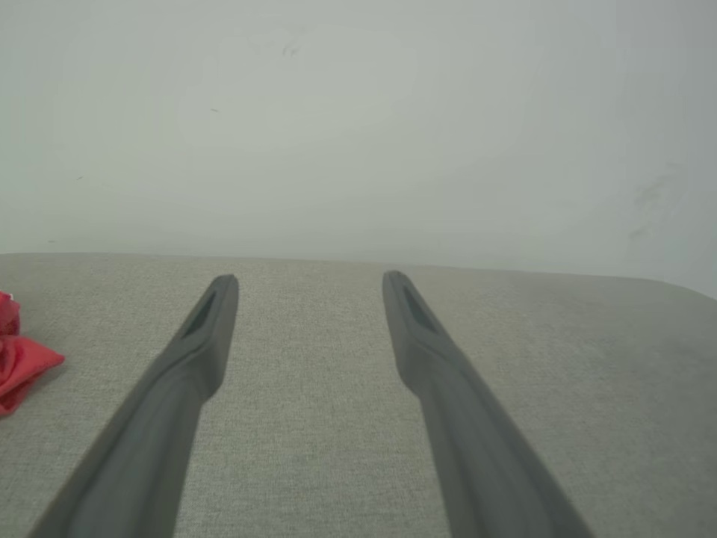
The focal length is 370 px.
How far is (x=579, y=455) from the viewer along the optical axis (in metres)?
0.261

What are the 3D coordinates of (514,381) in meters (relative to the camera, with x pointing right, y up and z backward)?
(0.128, -0.093, -0.315)

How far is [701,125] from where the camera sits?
28.11 inches

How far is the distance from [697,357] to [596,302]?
0.365 feet

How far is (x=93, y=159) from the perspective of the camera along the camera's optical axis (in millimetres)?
506

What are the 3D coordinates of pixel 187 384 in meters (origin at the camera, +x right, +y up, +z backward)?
(-0.034, -0.023, -0.071)

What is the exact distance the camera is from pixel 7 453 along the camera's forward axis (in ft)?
0.619

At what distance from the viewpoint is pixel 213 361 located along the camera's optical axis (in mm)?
80

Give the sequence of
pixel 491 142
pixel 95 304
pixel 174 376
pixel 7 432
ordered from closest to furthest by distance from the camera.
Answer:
pixel 174 376, pixel 7 432, pixel 95 304, pixel 491 142

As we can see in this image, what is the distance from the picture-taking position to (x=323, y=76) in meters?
0.526

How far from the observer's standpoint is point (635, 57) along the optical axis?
0.620 metres

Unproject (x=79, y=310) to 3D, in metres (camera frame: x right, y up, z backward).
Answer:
(-0.251, -0.038, -0.307)

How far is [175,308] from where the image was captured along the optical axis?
331 mm

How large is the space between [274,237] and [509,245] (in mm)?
456

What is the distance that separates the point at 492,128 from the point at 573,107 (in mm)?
149

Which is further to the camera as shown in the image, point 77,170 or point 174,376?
point 77,170

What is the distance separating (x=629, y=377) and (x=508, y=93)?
459 millimetres

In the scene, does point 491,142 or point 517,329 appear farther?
point 491,142

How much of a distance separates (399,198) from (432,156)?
88mm

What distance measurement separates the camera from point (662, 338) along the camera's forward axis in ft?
1.397

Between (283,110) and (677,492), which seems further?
(283,110)

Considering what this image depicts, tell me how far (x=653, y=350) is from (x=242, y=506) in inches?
16.65

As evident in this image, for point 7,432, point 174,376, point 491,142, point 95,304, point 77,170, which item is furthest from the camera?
point 491,142
